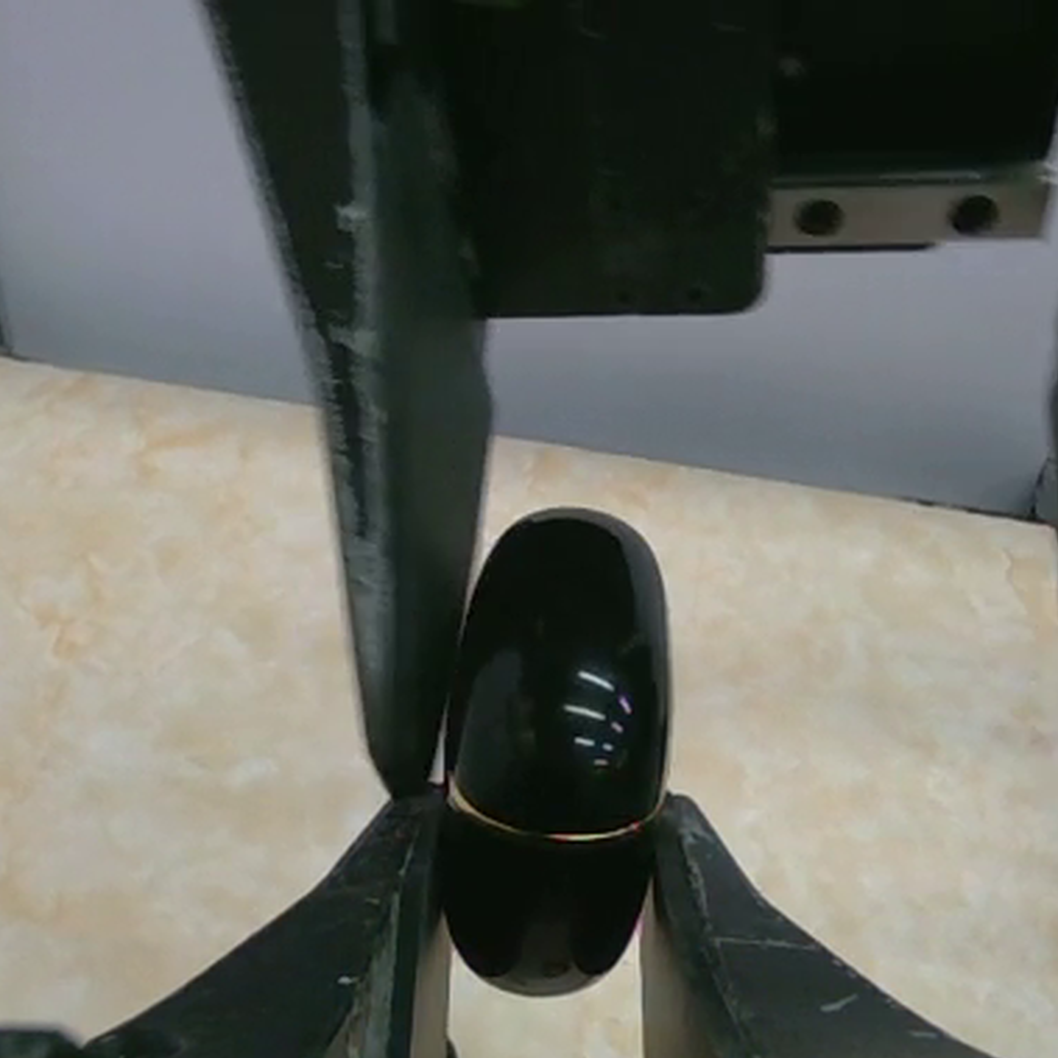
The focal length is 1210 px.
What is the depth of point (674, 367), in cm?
78.0
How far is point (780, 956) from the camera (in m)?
0.09
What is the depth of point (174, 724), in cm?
57.2
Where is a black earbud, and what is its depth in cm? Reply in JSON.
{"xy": [559, 704], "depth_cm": 11.6}
